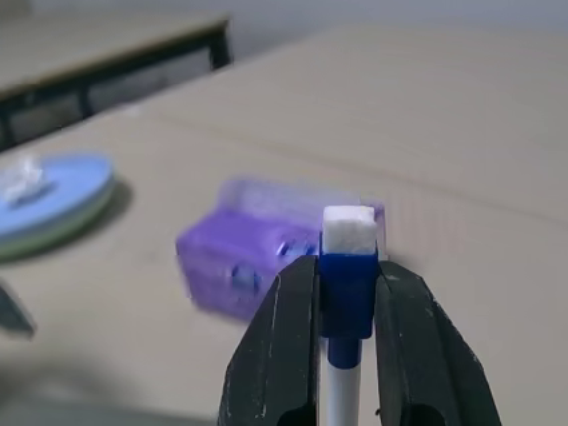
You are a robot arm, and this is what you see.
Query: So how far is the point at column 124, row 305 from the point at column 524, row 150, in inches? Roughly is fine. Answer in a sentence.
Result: Measured in 3D, the distance from the point at column 124, row 305 to the point at column 524, row 150 is 17 in.
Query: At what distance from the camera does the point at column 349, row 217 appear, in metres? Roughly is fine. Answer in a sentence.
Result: From where the picture was taken, the point at column 349, row 217 is about 0.12 m away.
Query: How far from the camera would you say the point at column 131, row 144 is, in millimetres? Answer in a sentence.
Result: Looking through the camera, the point at column 131, row 144 is about 728 mm away.
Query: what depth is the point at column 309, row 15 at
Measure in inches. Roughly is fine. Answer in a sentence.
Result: In camera coordinates, the point at column 309, row 15 has a depth of 67 in.
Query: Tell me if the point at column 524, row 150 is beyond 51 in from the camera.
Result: No
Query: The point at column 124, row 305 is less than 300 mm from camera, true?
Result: No
